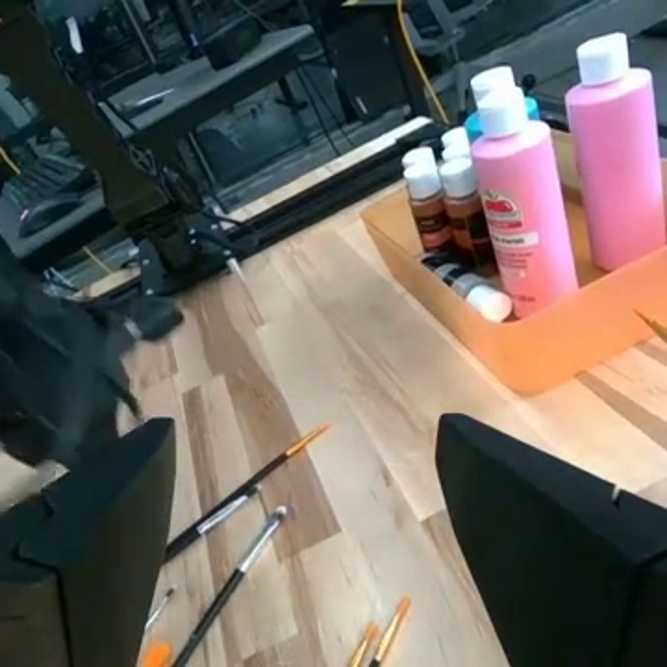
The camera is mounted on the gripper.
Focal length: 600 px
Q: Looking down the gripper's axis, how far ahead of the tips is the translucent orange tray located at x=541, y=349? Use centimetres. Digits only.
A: 24.5
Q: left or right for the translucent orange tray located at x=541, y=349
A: right
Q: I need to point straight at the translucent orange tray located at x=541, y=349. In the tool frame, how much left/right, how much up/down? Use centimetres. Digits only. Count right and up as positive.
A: 16.2, -8.3
